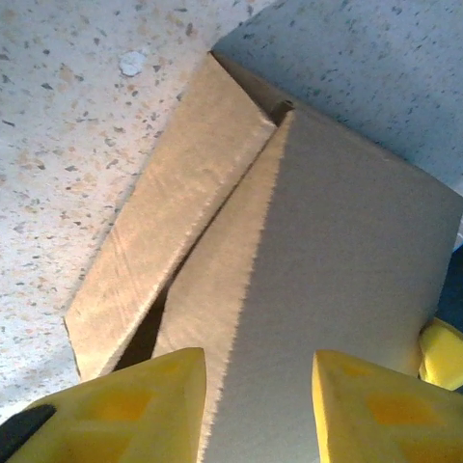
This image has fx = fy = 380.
How far is it, along the gripper's heading, from the fingertips to the box located at (276,238)? In centimetres, please. Digits only.
3.2

If the end effector should aim straight at the box located at (276,238), what in-plane move is needed? In centimetres, please. Digits only. Use signs: + is right and up.
(0.5, 2.0)

